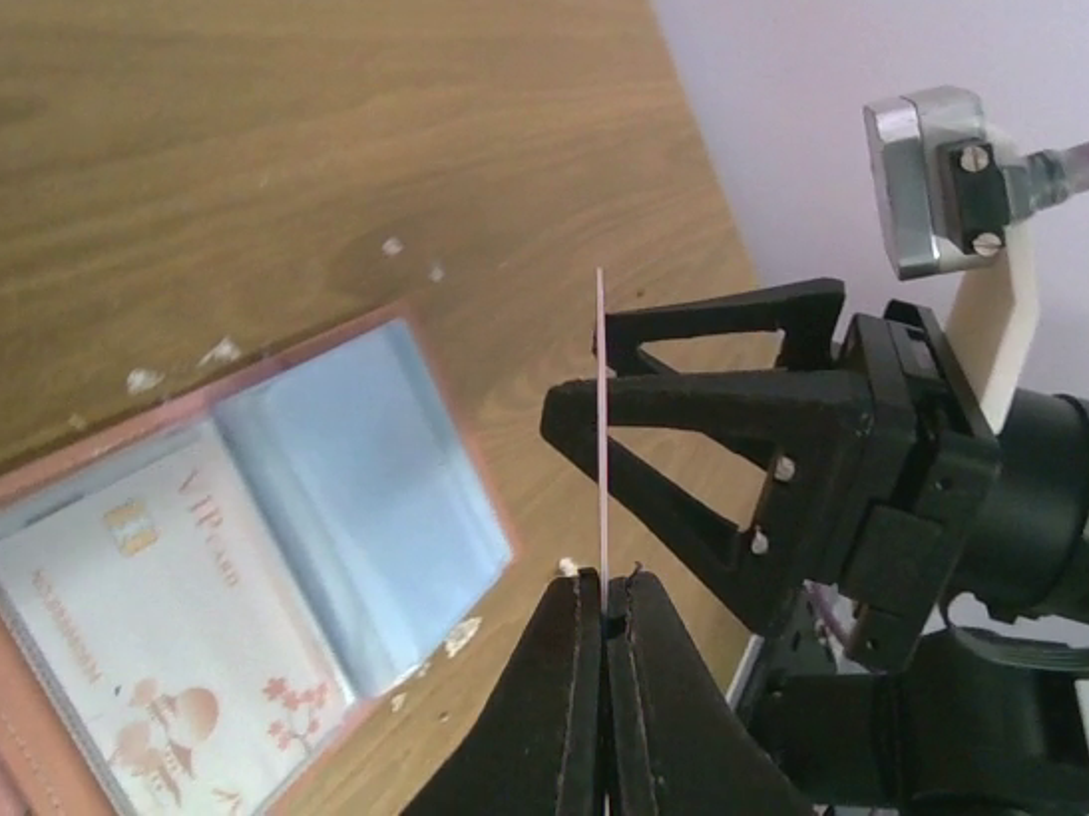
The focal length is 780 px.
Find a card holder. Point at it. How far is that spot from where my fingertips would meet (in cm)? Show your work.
Where the fingertips would meet: pixel (608, 626), depth: about 9.5 cm
Card holder: pixel (204, 582), depth: about 19.0 cm
Forward = object depth - fingertip depth = 19.0 - 9.5 = 9.5 cm
Right of the fingertips: about -9.9 cm
Down from the fingertips: about 2.4 cm
Total distance = sqrt(forward^2 + right^2 + down^2) = sqrt(9.5^2 + (-9.9)^2 + 2.4^2) = 13.9 cm
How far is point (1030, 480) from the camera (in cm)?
18.7
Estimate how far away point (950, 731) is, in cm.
33.7
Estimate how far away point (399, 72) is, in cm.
31.1
